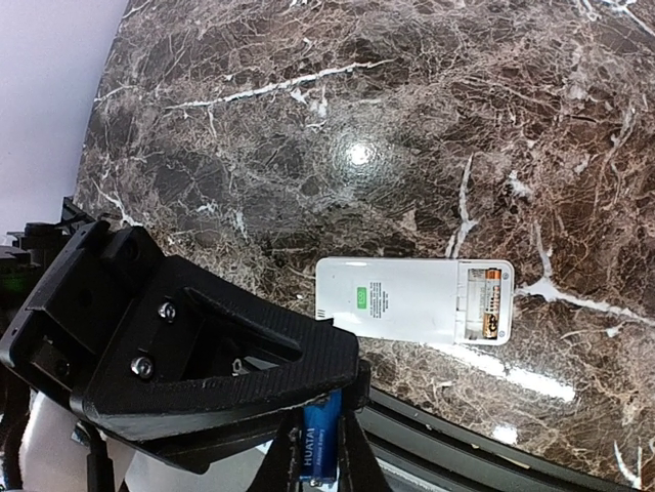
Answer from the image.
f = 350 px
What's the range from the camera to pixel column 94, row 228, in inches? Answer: 4.4 in
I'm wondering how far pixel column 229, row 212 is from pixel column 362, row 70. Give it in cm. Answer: 17.4 cm
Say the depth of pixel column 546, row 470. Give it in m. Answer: 0.180 m
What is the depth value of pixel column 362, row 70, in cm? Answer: 25.2 cm
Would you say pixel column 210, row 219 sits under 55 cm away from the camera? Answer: Yep
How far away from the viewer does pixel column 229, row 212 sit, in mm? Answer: 321 mm
